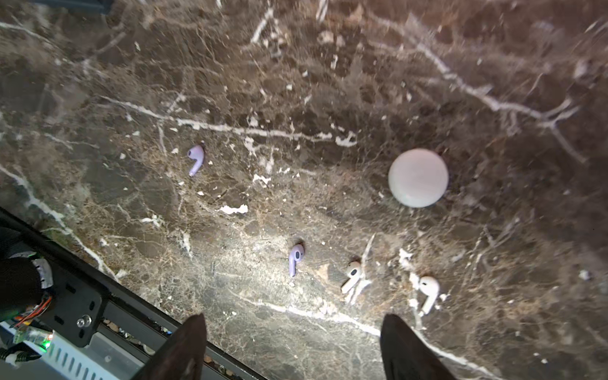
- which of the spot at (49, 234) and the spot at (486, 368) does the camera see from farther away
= spot at (49, 234)
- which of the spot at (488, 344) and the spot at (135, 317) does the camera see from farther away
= spot at (135, 317)
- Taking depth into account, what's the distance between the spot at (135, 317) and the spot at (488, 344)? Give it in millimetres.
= 374
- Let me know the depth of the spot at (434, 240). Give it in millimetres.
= 245
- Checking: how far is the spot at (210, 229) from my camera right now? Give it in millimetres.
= 272
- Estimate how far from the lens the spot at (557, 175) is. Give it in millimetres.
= 232
